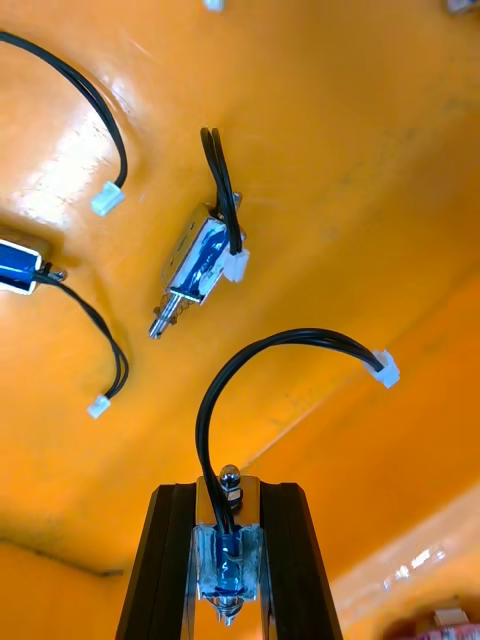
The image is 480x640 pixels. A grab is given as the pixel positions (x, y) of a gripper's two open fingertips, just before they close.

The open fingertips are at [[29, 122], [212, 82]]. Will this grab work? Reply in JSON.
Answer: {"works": false, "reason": "misses"}

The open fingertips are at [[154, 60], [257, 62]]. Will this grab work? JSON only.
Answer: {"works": false, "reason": "misses"}

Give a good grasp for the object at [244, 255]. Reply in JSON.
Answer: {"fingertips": [[178, 198], [268, 185]]}

